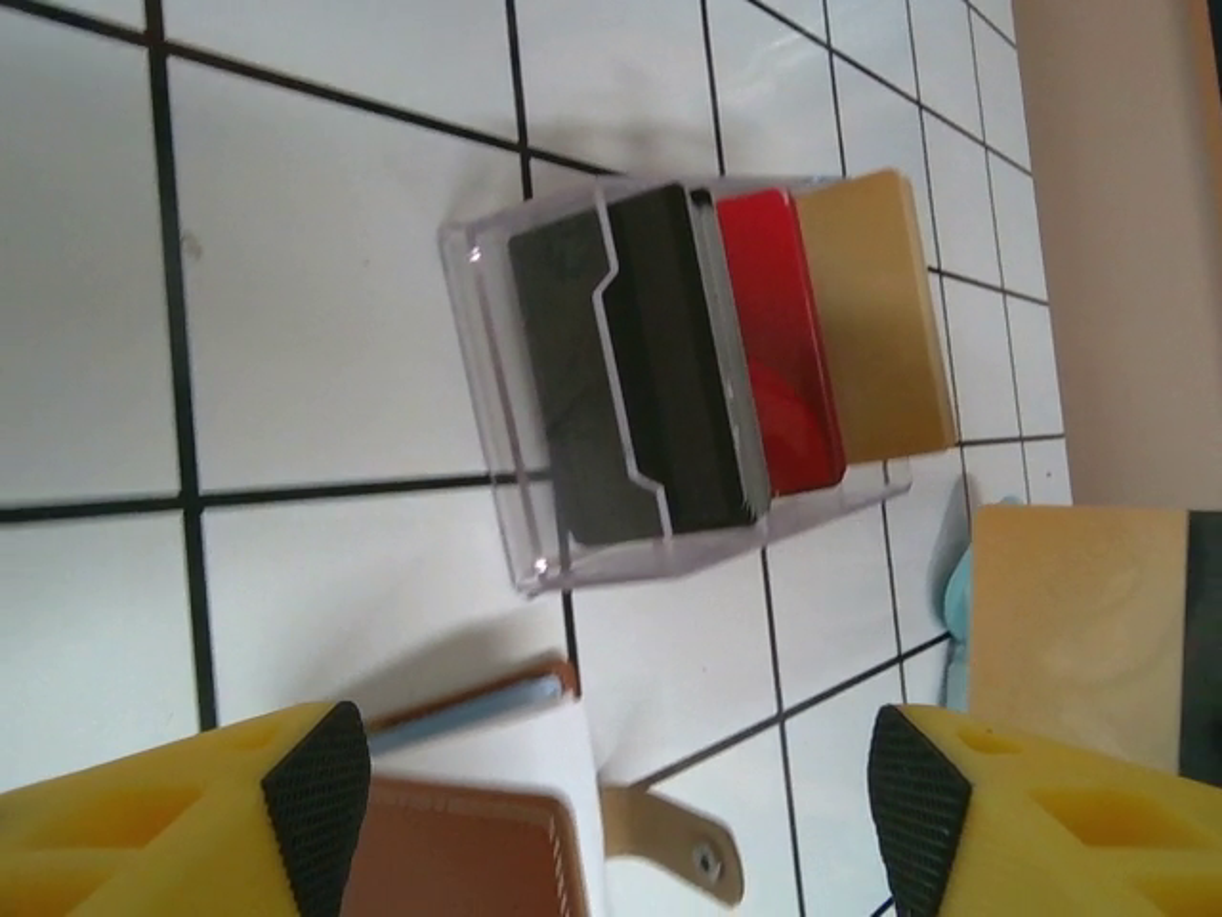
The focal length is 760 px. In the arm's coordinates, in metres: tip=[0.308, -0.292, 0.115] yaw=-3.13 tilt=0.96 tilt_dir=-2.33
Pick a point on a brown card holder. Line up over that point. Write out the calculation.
Brown card holder: at (468, 841)
Spot straight below the gripper: (285, 671)
Offset right in the picture ≈ 0.009 m
Offset up in the picture ≈ -0.024 m
Picture right, in the arm's axes = (cos(yaw), sin(yaw)) = (cos(-3.13), sin(-3.13)) = (-1.000, -0.012)
Picture up, in the arm's axes = (-sin(yaw), cos(yaw)) = (0.012, -1.000)
Move = offset right * picture right + offset up * picture up = 0.009 * (-1.000, -0.012) + (-0.024) * (0.012, -1.000) = (-0.009, 0.024) m
Target = tip + move = (0.308, -0.292) + (-0.009, 0.024) = (0.299, -0.268) m
Length of the move = sqrt((-0.009)^2 + 0.024^2) = 0.026 m
Lined up already (within 0.02 m)? 0.026 >= 0.02, so no
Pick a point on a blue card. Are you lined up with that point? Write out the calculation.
Blue card: at (484, 703)
Spot straight below the gripper: (285, 671)
Offset right in the picture ≈ 0.048 m
Offset up in the picture ≈ -0.011 m
Picture right, in the arm's axes = (cos(yaw), sin(yaw)) = (cos(-3.13), sin(-3.13)) = (-1.000, -0.012)
Picture up, in the arm's axes = (-sin(yaw), cos(yaw)) = (0.012, -1.000)
Move = offset right * picture right + offset up * picture up = 0.048 * (-1.000, -0.012) + (-0.011) * (0.012, -1.000) = (-0.048, 0.010) m
Target = tip + move = (0.308, -0.292) + (-0.048, 0.010) = (0.260, -0.282) m
Length of the move = sqrt((-0.048)^2 + 0.010^2) = 0.049 m
Lined up (within 0.02 m)? 0.049 >= 0.02, so no
